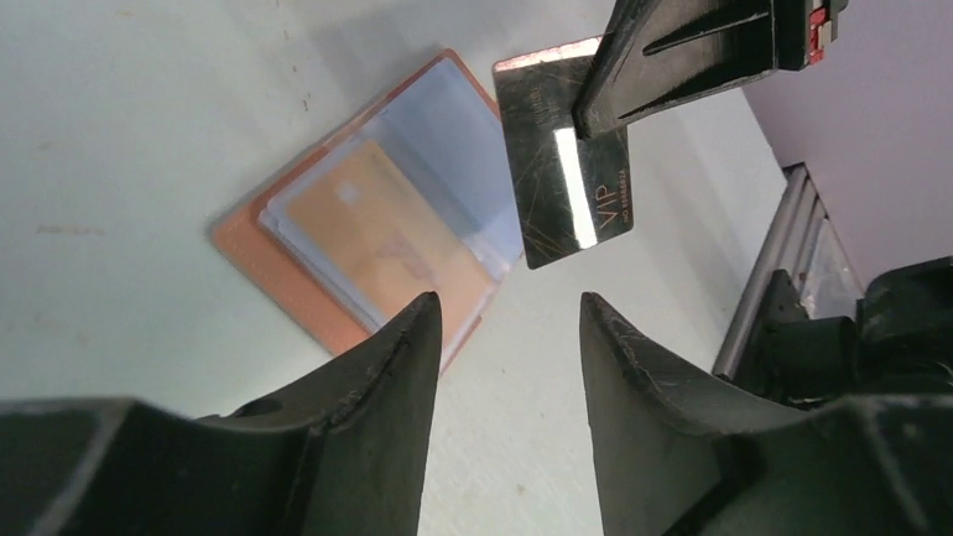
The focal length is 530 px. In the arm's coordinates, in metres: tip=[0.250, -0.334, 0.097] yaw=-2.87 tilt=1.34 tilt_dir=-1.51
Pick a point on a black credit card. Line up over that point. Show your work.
Black credit card: at (572, 186)
Where the gripper would land: (360, 347)
Gap right in the image ≈ 0.045 m
Gap up in the image ≈ 0.059 m
Image right, in the arm's axes = (cos(yaw), sin(yaw)) = (cos(-2.87), sin(-2.87)) = (-0.963, -0.268)
Image up, in the arm's axes = (-sin(yaw), cos(yaw)) = (0.268, -0.963)
Move = gap right * image right + gap up * image up = 0.045 * (-0.963, -0.268) + 0.059 * (0.268, -0.963) = (-0.028, -0.069) m
Goal = tip + move = (0.250, -0.334) + (-0.028, -0.069) = (0.222, -0.403) m
Distance to move = sqrt((-0.028)^2 + (-0.069)^2) = 0.074 m
Lined up before moving (within 0.02 m)? 0.074 >= 0.02, so no
